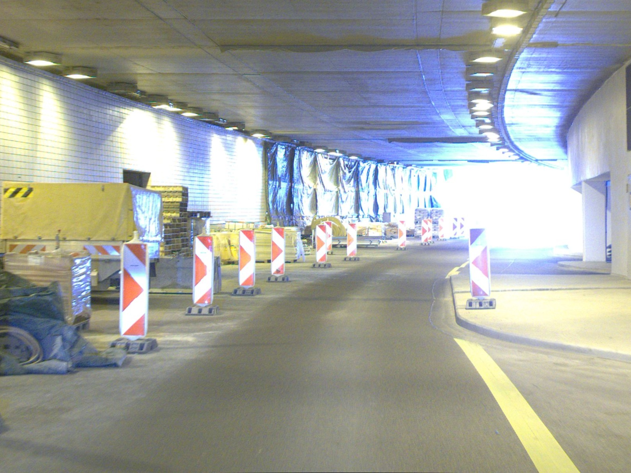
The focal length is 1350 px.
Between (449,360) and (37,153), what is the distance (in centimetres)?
1408

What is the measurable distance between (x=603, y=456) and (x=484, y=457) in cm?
78

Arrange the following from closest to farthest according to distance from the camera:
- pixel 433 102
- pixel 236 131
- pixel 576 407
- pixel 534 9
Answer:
1. pixel 576 407
2. pixel 534 9
3. pixel 433 102
4. pixel 236 131

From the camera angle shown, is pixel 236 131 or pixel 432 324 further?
pixel 236 131

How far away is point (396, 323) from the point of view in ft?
62.2

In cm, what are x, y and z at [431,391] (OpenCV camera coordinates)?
(100, 133, 1165)

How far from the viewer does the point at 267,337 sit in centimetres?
1650

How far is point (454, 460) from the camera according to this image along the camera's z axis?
8399mm

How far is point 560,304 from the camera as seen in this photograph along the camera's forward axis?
20.5 meters

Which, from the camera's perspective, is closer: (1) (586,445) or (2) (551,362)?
(1) (586,445)

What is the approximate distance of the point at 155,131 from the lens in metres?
35.9

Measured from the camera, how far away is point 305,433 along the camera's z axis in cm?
942

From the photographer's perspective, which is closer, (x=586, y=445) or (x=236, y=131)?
(x=586, y=445)

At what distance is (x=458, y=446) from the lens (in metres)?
8.94

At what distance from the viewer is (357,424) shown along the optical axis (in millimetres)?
9842

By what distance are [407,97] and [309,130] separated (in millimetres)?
15889

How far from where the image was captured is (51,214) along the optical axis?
825 inches

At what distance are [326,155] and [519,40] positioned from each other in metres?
41.4

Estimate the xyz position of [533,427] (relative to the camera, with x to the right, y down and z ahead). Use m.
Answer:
(1.59, 1.37, 9.80)

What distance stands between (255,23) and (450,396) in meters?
10.7

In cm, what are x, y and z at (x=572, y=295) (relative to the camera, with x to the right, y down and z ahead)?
(422, 97, 2216)

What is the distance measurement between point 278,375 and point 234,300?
10.4 m

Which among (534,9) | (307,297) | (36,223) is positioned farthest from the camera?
(307,297)
